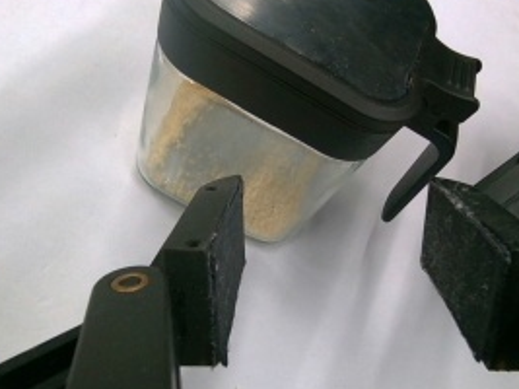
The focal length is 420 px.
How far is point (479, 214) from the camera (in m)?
0.084
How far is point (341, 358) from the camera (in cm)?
16.6
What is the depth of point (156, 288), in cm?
6.9
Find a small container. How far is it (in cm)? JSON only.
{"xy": [292, 74], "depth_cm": 10.7}
